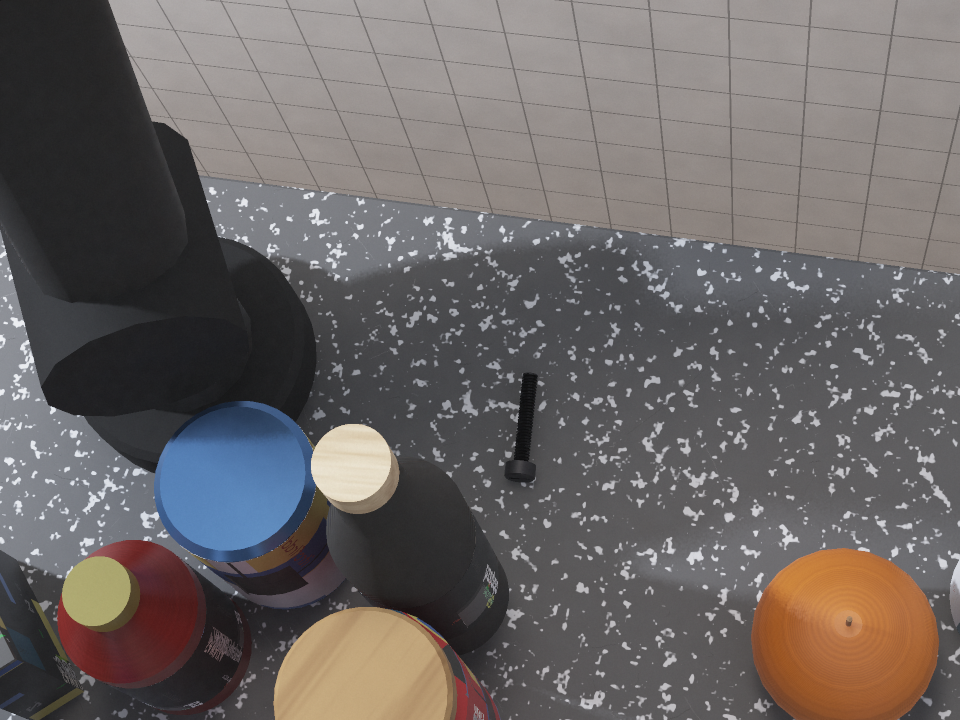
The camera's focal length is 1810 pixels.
[request] Depth to the bottle at (x=408, y=537), please. (Unit: m)
[reply] 0.712m
[request] Length of the straight line joining the bottle at (x=408, y=537) and the spot at (x=463, y=502) (m)?
[reply] 0.043m
[request] Guess how far the bolt at (x=520, y=461) is from the lens. (Unit: m)
[reply] 0.880m
